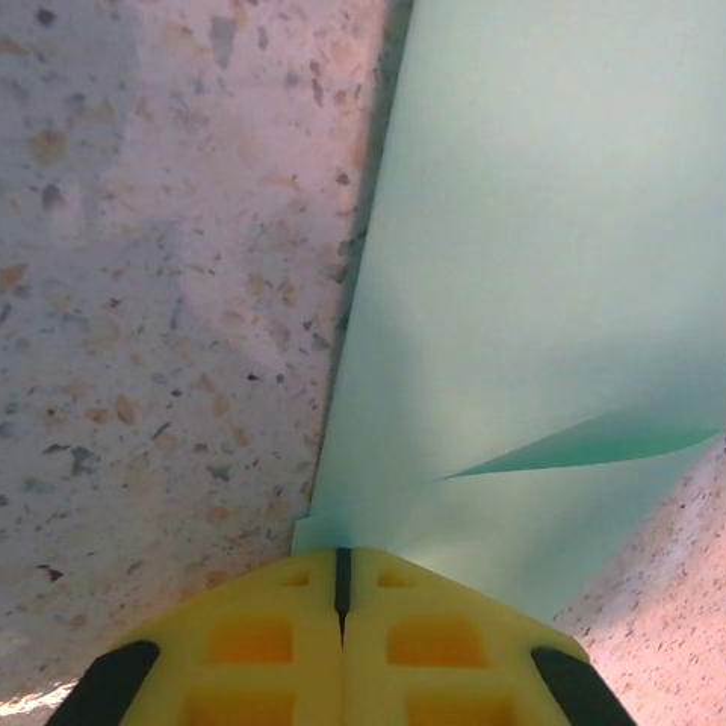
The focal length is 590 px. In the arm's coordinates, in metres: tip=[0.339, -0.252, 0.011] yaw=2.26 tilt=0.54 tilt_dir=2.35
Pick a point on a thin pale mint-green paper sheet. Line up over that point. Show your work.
Thin pale mint-green paper sheet: at (589, 158)
Spot straight below the gripper: (338, 571)
Gap right in the image: about 0.044 m
Gap up in the image: about 0.061 m
Image right, in the arm's axes = (cos(yaw), sin(yaw)) = (cos(2.26), sin(2.26)) = (-0.636, 0.772)
Image up, in the arm's axes = (-sin(yaw), cos(yaw)) = (-0.772, -0.636)
Move = gap right * image right + gap up * image up = 0.044 * (-0.636, 0.772) + 0.061 * (-0.772, -0.636) = (-0.075, -0.005) m
Goal = tip + move = (0.339, -0.252) + (-0.075, -0.005) = (0.264, -0.257) m
Distance to move = sqrt((-0.075)^2 + (-0.005)^2) = 0.075 m
Lined up before the move (within 0.02 m)? 0.075 >= 0.02, so no
